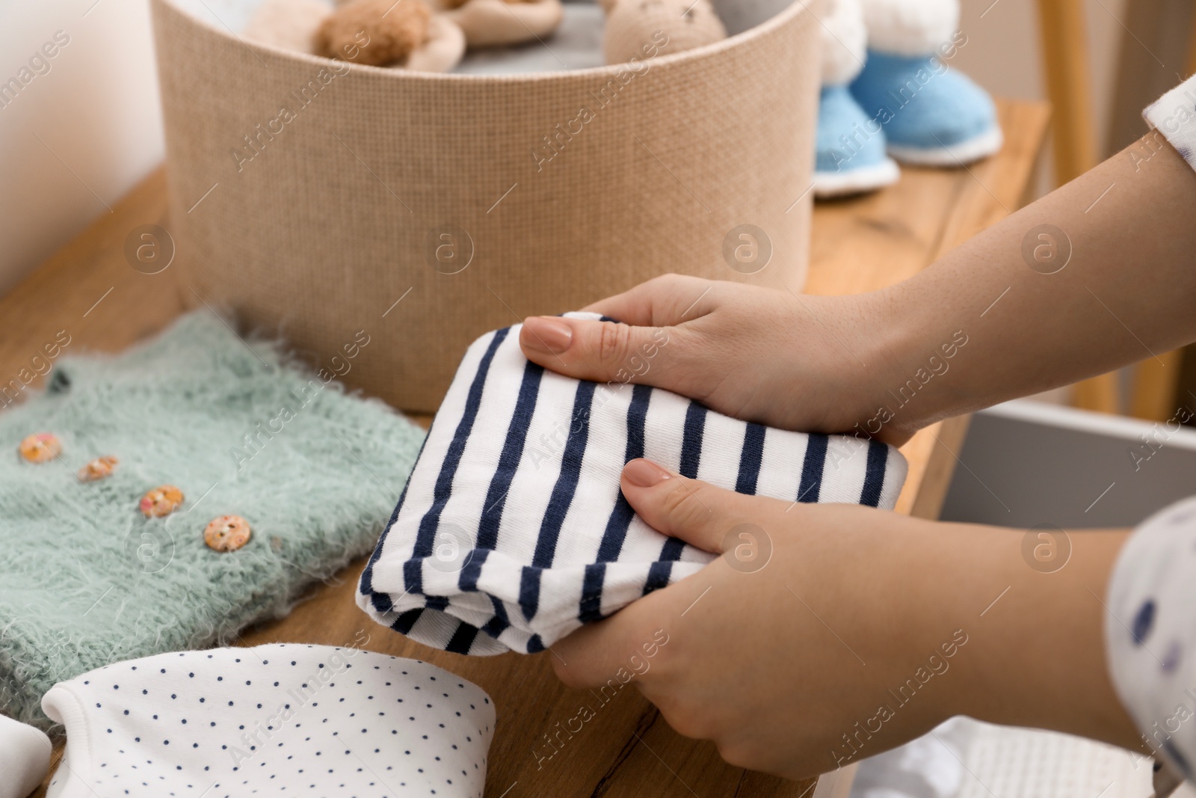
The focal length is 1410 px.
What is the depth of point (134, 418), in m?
0.580
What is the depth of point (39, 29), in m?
0.660
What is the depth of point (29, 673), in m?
0.472
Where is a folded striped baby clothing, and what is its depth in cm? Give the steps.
Location: (563, 505)
Edge pixels: (362, 572), (898, 452)
Size in the image = √((898 - 362)² + (572 - 452)²) = 549 px
Actual size ≈ 18.5 cm
Depth = focal length · actual size / size in the image = 1410 · 18.5 / 549 = 47.5 cm
